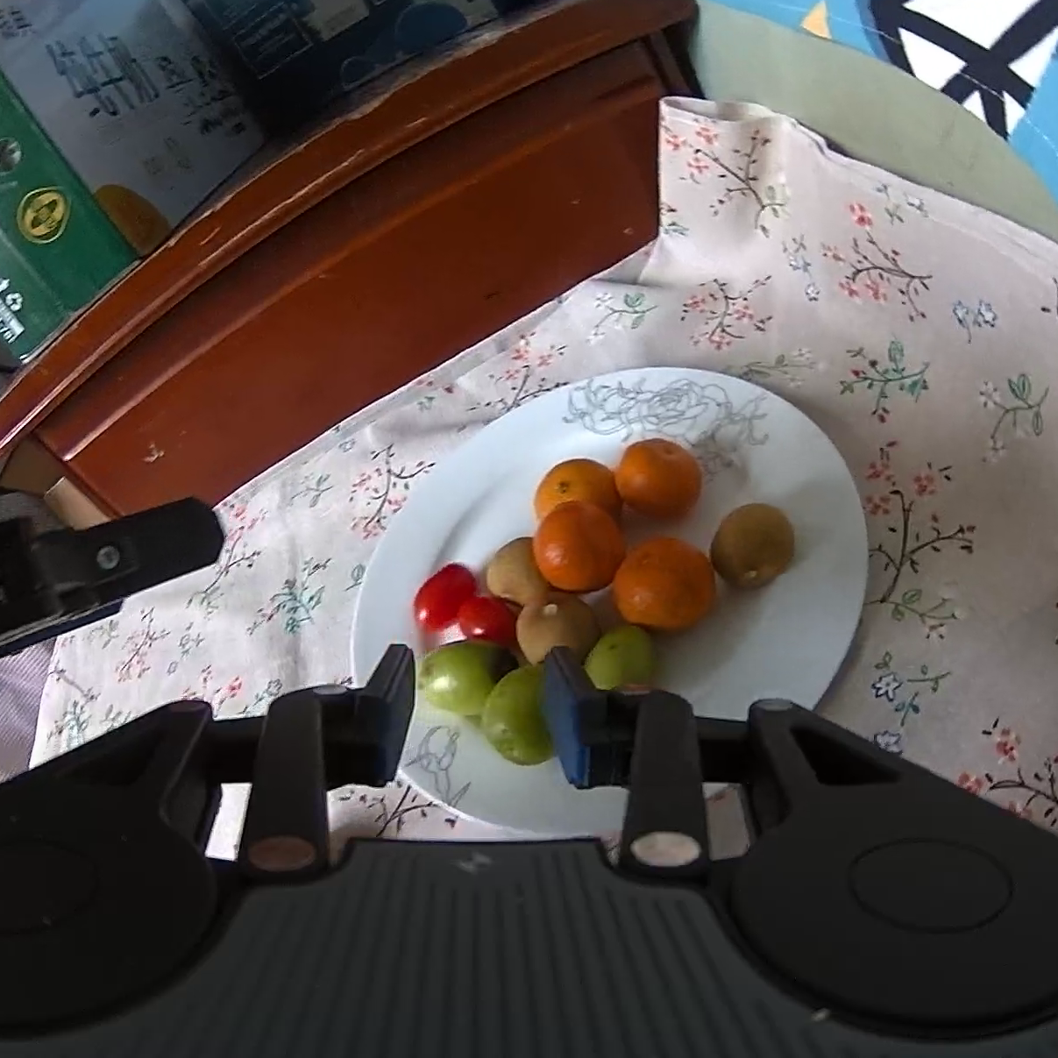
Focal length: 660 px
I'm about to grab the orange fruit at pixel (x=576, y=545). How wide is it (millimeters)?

approximately 31 mm

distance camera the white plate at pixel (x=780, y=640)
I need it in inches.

approximately 7.4 in

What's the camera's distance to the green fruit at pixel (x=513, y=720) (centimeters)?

approximately 19.2 cm

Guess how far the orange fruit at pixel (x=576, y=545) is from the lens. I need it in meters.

approximately 0.216 m

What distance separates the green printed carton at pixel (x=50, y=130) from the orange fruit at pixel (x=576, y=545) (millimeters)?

approximately 323 mm

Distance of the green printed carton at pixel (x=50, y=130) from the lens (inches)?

approximately 9.4 in

